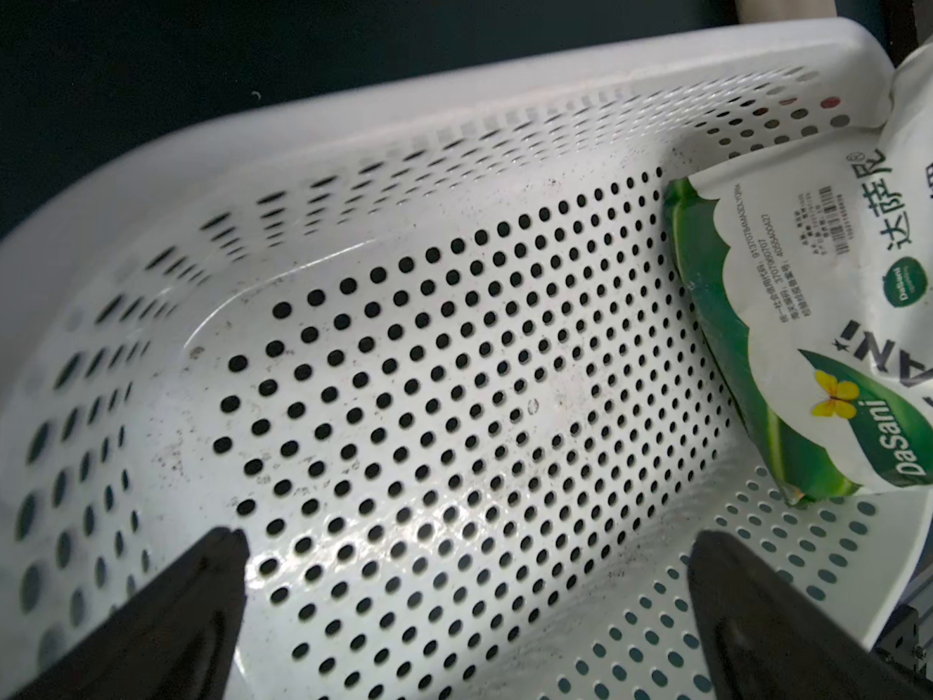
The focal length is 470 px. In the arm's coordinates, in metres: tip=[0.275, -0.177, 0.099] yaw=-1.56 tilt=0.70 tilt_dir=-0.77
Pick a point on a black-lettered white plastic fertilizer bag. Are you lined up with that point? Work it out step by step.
Black-lettered white plastic fertilizer bag: pixel (914, 267)
Going straight down, the gripper lands at: (347, 445)
Offset right in the picture ≈ 0.197 m
Offset up in the picture ≈ 0.059 m
Picture right, in the arm's axes = (cos(yaw), sin(yaw)) = (cos(-1.56), sin(-1.56)) = (0.011, -1.000)
Picture up, in the arm's axes = (-sin(yaw), cos(yaw)) = (1.000, 0.011)
Move = offset right × picture right + offset up × picture up = 0.197 × (0.011, -1.000) + 0.059 × (1.000, 0.011) = (0.061, -0.196) m
Goal = tip + move = (0.275, -0.177) + (0.061, -0.196) = (0.336, -0.373) m
Length of the move = √(0.061² + (-0.196)²) = 0.205 m
Lined up (within 0.02 m)? 0.205 ≥ 0.02, so no
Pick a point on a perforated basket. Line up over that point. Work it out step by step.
Perforated basket: pixel (342, 332)
Going straight down, the gripper lands at: (347, 445)
Offset right in the picture ≈ -0.002 m
Offset up in the picture ≈ 0.038 m
Picture right, in the arm's axes = (cos(yaw), sin(yaw)) = (cos(-1.56), sin(-1.56)) = (0.011, -1.000)
Picture up, in the arm's axes = (-sin(yaw), cos(yaw)) = (1.000, 0.011)
Move = offset right × picture right + offset up × picture up = -0.002 × (0.011, -1.000) + 0.038 × (1.000, 0.011) = (0.038, 0.002) m
Goal = tip + move = (0.275, -0.177) + (0.038, 0.002) = (0.313, -0.175) m
Length of the move = √(0.038² + 0.002²) = 0.038 m
Already lined up (within 0.02 m)? 0.038 ≥ 0.02, so no
